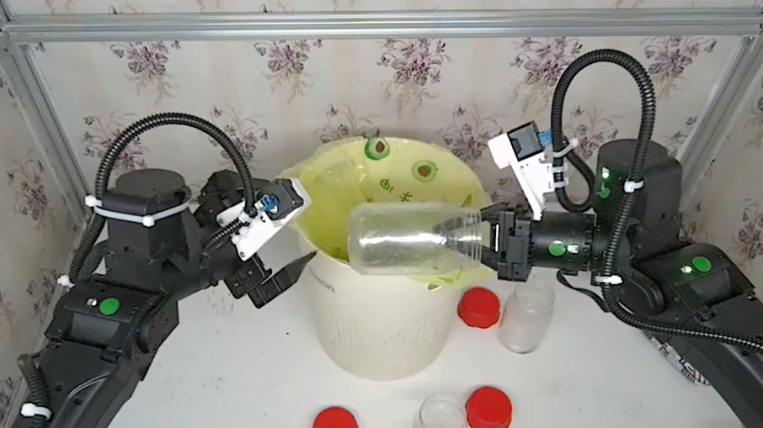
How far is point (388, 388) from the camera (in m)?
0.975
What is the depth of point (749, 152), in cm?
106.3
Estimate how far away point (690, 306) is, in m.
0.489
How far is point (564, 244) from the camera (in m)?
0.584
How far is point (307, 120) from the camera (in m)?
1.141
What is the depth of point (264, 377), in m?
1.013
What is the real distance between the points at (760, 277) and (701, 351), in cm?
69.8
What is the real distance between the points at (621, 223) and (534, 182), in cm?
10.1
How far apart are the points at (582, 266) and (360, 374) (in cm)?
48.4
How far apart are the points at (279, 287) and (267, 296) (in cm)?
2.2
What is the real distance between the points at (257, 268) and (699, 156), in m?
0.956
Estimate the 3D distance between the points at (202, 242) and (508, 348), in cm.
60.7
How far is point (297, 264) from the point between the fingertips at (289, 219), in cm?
7.7
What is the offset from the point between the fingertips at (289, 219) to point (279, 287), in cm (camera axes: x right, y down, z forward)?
-0.2, 7.5, -6.5
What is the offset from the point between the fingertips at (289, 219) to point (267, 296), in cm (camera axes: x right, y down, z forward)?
-1.7, 8.5, -5.1
